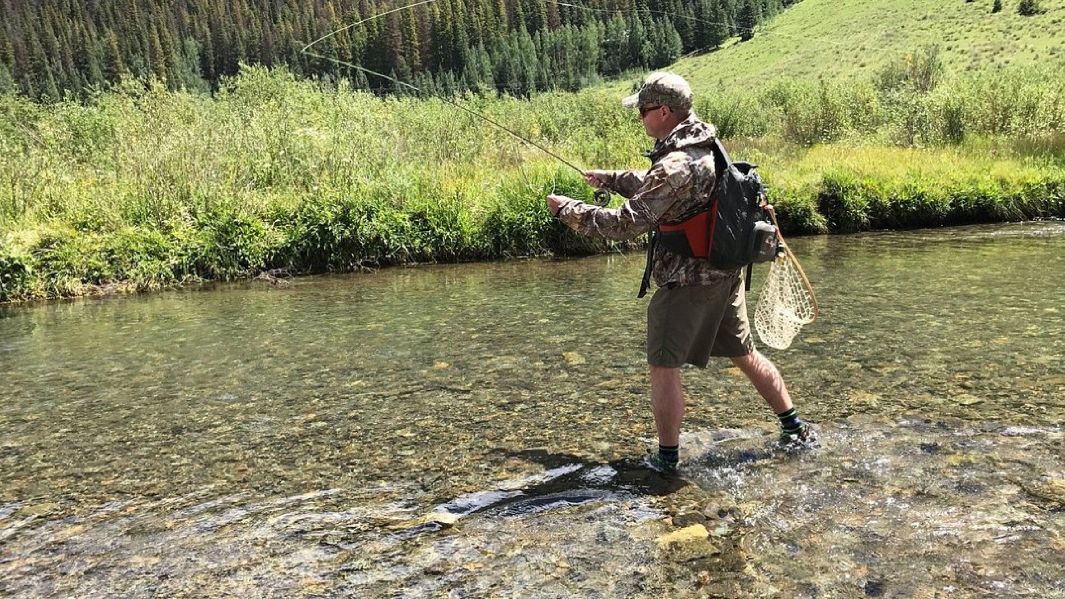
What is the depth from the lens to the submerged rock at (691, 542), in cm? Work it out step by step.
Opposite edges: (660, 548), (708, 532)
Physical size across the view ~ 26.9 cm
Apparent size = sqrt((708 - 660)**2 + (548 - 532)**2) = 51 px
Focal length ~ 770 px
Depth = focal length * physical size / apparent size = 770 * 26.9 / 51 = 406.1 cm
